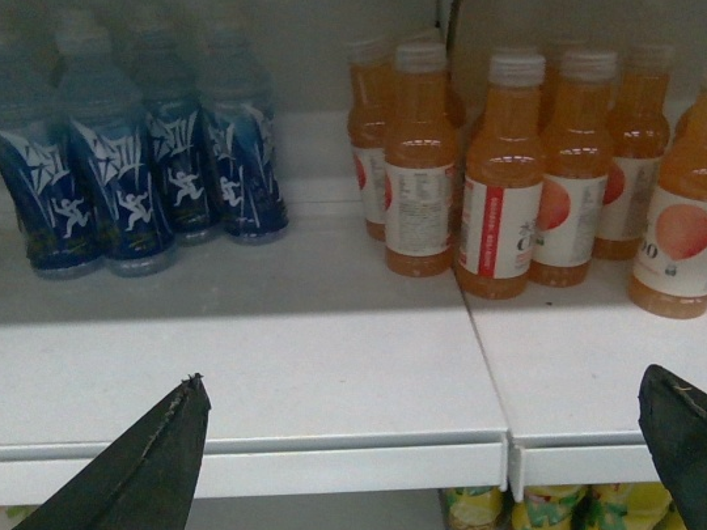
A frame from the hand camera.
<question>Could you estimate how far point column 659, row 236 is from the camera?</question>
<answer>Approx. 0.401 metres.</answer>
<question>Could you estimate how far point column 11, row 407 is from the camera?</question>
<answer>Approx. 0.347 metres.</answer>
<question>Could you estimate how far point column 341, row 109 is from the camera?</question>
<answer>Approx. 0.557 metres.</answer>
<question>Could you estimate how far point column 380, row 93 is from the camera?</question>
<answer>Approx. 0.478 metres.</answer>
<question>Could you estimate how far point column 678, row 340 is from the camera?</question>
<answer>Approx. 0.395 metres.</answer>
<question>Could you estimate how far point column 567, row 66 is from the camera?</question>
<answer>Approx. 0.400 metres.</answer>
